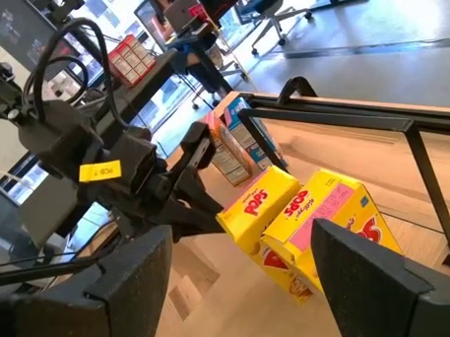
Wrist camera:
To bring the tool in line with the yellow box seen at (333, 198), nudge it right.
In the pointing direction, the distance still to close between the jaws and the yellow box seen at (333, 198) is 10.6 cm.
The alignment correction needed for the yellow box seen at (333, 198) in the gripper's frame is 7.3 cm right and 3.5 cm down.
